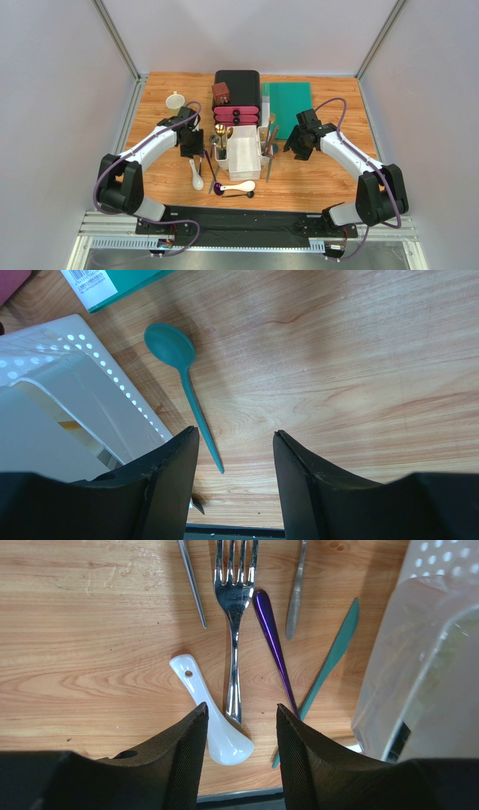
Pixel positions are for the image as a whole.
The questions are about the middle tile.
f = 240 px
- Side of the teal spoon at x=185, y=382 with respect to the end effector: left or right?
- Left
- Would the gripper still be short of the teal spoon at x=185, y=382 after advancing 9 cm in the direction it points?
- No
